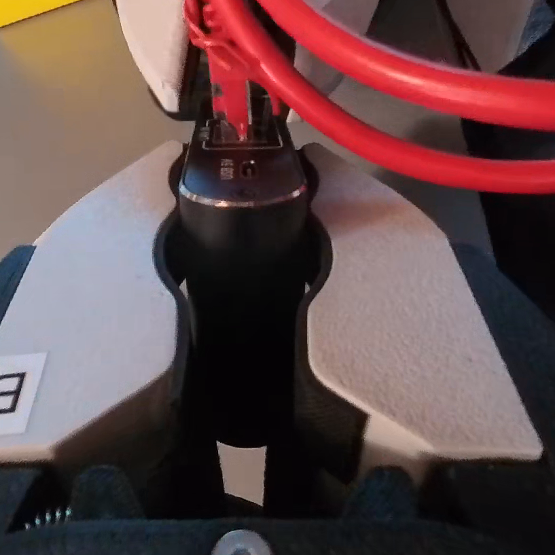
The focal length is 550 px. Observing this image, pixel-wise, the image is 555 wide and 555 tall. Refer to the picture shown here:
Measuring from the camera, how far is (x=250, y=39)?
0.283 feet

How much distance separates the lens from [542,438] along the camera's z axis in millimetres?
70

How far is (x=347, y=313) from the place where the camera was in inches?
3.27

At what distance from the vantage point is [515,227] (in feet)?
0.560

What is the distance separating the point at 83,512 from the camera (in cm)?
6.0

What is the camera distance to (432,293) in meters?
0.087

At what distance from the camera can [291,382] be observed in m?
0.108

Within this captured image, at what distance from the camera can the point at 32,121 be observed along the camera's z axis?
0.355m

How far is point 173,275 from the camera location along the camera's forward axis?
0.338ft
